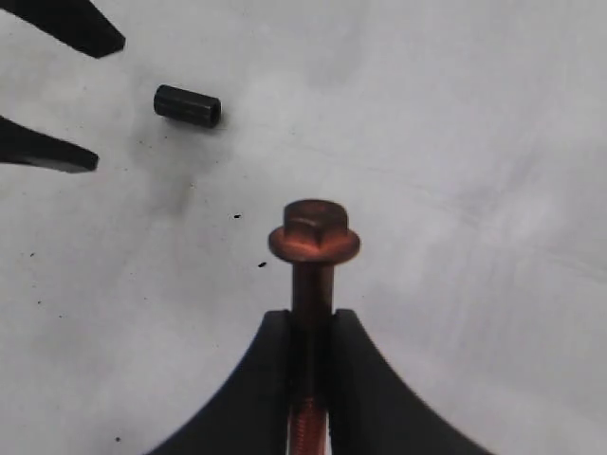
camera-to-surface at [111, 303] distance:
250 millimetres
farther object (the bolt at [314, 237] | the surface at [81, 225]):
the surface at [81, 225]
the surface at [509, 271] depth from viewpoint:
239 millimetres
measured depth of the surface at [347, 281]:
244 millimetres
range to the surface at [430, 277]:
241 millimetres
